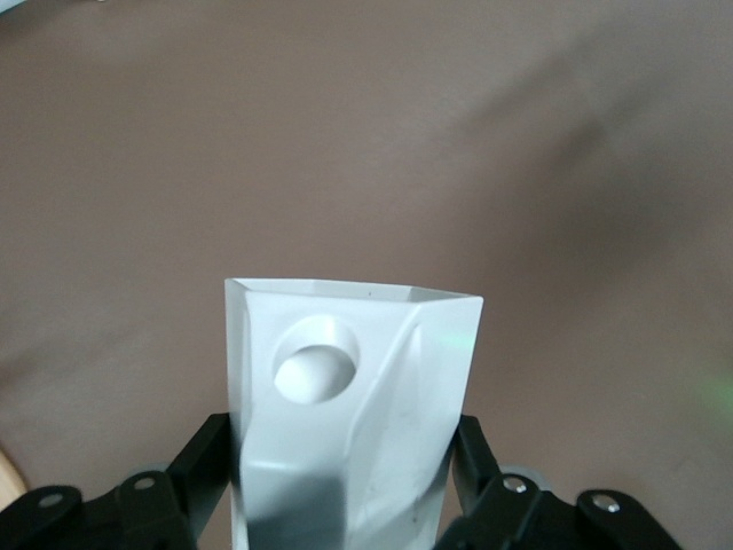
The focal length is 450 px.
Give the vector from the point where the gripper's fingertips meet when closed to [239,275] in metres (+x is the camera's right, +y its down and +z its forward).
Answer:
(-0.149, -0.068, 0.379)

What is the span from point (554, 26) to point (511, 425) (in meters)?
0.552

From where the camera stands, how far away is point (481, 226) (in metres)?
0.592

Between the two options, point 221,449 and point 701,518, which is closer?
point 221,449

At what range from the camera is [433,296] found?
0.155 m

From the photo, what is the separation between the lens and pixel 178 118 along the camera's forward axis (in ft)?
1.744

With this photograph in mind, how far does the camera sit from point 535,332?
1.985 ft

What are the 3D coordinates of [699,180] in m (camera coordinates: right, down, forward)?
(0.484, -0.146, 0.646)

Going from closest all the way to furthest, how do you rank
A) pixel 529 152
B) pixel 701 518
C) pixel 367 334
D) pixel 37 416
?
pixel 367 334 < pixel 37 416 < pixel 529 152 < pixel 701 518

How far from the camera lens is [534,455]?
60.5 cm

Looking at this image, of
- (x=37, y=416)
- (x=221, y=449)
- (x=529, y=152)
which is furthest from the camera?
(x=529, y=152)

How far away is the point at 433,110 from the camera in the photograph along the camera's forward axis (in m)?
0.582

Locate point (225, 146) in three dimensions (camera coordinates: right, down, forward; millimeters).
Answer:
(-177, -164, 540)

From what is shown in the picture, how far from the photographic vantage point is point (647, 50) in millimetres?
634

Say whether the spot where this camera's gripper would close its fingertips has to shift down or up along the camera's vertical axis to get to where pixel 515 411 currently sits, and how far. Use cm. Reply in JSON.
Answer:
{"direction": "down", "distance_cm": 11.7}

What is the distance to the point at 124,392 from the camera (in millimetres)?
523

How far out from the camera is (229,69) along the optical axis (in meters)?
0.541

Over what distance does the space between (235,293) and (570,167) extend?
604 millimetres

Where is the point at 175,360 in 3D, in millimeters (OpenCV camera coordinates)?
(-234, 97, 532)

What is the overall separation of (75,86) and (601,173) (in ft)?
2.243

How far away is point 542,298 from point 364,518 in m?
0.544

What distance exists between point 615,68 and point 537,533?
707 millimetres

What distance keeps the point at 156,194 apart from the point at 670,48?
739mm

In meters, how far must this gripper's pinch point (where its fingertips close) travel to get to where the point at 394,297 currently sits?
0.059

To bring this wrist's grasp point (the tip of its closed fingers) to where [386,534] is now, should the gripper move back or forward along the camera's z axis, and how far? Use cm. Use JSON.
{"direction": "back", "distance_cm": 3.8}

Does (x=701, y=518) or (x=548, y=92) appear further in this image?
(x=701, y=518)

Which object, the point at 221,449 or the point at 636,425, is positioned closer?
the point at 221,449
